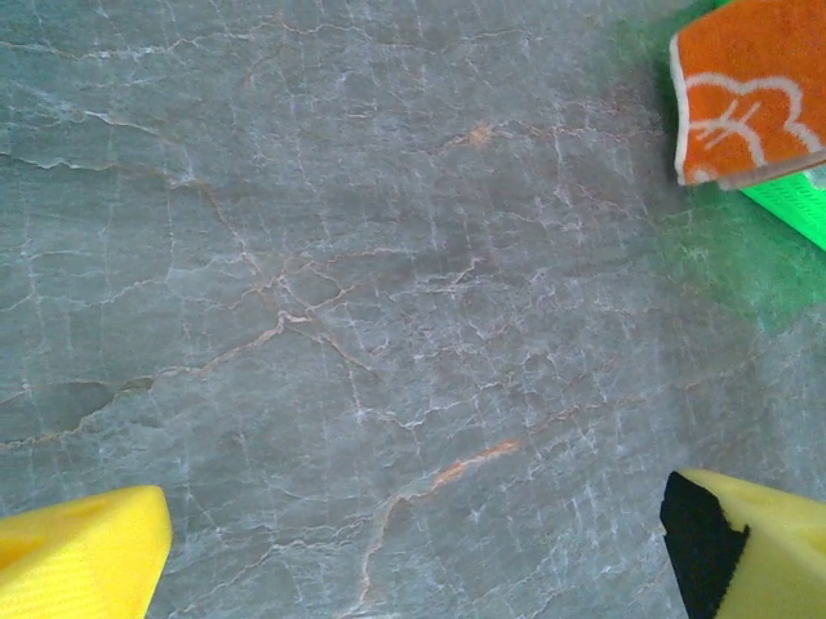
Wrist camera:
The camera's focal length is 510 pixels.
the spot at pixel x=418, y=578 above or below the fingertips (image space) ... below
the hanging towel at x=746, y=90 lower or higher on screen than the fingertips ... higher
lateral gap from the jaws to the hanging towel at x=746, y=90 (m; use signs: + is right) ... 0.220
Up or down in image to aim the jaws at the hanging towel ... up
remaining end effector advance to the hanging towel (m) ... 0.298
